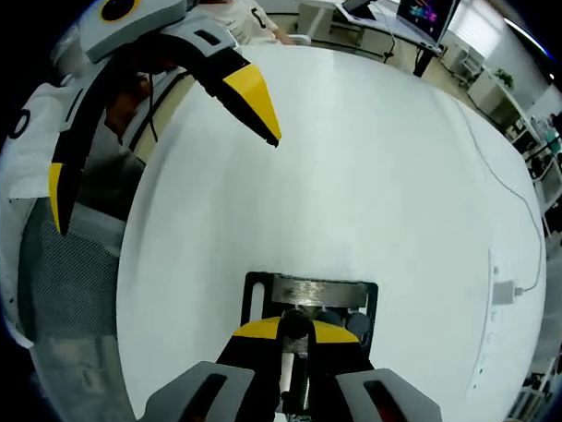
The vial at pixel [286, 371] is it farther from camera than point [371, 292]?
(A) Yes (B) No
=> (B)
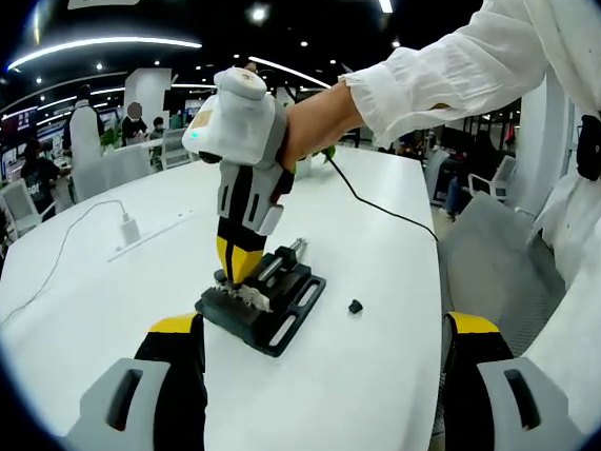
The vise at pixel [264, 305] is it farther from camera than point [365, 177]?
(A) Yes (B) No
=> (B)
